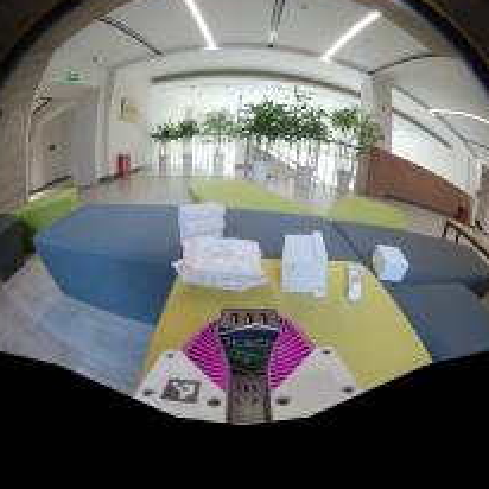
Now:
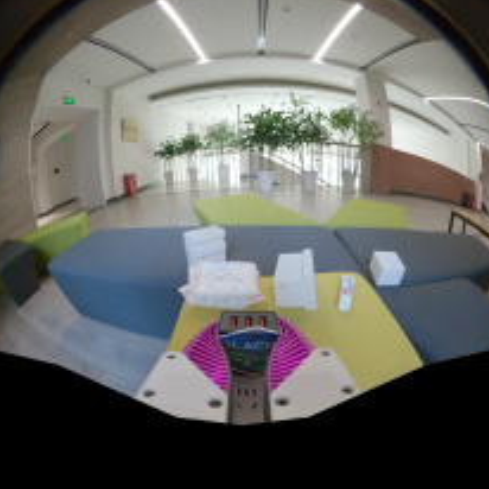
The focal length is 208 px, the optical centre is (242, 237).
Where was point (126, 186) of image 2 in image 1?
[120, 166]
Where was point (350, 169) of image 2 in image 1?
[346, 169]
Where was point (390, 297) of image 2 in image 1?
[395, 292]
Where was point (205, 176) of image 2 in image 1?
[199, 163]
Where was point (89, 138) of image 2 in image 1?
[87, 116]
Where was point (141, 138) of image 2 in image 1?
[139, 120]
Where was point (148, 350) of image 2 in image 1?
[130, 334]
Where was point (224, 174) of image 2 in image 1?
[218, 162]
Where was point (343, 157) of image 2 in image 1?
[340, 157]
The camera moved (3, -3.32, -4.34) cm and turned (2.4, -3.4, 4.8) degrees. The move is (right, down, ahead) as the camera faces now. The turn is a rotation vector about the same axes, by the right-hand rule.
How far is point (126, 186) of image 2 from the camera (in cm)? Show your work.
Same point in image 1: (120, 166)
Lens distortion: too large to triangulate
Depth ~ 458.6 cm
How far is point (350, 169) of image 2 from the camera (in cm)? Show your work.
Same point in image 1: (346, 169)
Lens distortion: too large to triangulate
Depth ~ 417.7 cm
